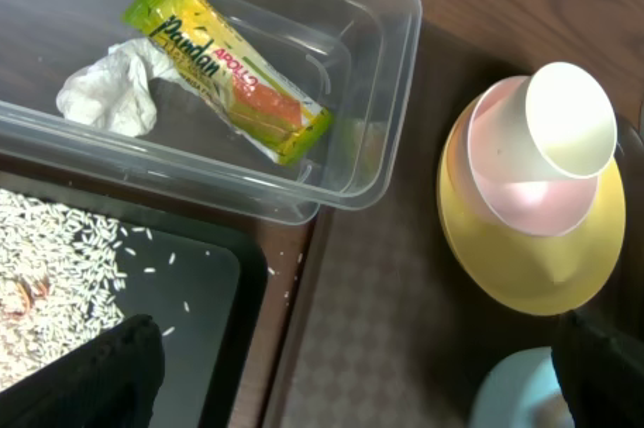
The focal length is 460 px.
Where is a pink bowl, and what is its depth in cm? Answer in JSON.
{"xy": [537, 210], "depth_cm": 35.7}
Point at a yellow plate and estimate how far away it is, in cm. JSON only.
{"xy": [536, 272], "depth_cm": 36.8}
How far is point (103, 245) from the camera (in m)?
0.267
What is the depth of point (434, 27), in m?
0.382
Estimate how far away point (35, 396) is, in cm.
6.1
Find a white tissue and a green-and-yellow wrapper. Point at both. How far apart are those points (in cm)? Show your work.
White tissue: at (112, 89), depth ~ 25.1 cm
Green-and-yellow wrapper: at (224, 69), depth ~ 29.0 cm
Difference across the image ~ 5.5 cm
Depth difference = 29.0 - 25.1 = 3.9 cm
Distance = sqrt(difference across the image**2 + depth difference**2) = sqrt(5.5**2 + 3.9**2) = 6.7 cm
